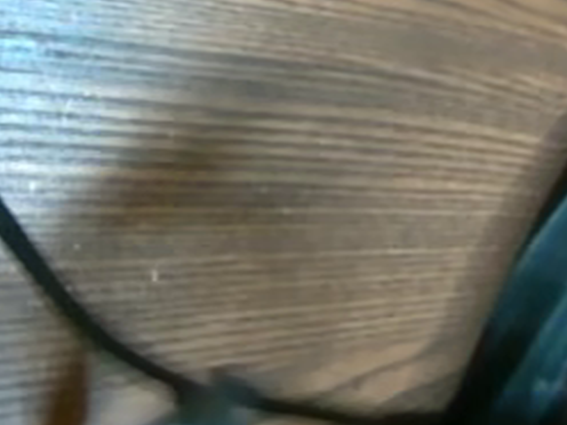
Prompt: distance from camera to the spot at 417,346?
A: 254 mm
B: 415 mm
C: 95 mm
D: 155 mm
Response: A: 254 mm

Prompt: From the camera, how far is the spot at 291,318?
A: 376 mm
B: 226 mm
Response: B: 226 mm

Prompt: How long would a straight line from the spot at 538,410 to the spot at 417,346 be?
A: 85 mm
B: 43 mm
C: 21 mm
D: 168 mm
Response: D: 168 mm

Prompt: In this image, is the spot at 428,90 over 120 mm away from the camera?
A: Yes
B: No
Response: A: Yes

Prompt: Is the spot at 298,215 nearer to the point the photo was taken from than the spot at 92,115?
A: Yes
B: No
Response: B: No

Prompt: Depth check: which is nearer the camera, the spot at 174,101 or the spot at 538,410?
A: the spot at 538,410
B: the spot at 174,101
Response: A: the spot at 538,410

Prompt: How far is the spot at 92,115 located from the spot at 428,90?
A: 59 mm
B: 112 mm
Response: B: 112 mm

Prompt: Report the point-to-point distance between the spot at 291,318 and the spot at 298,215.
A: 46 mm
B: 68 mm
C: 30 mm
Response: C: 30 mm

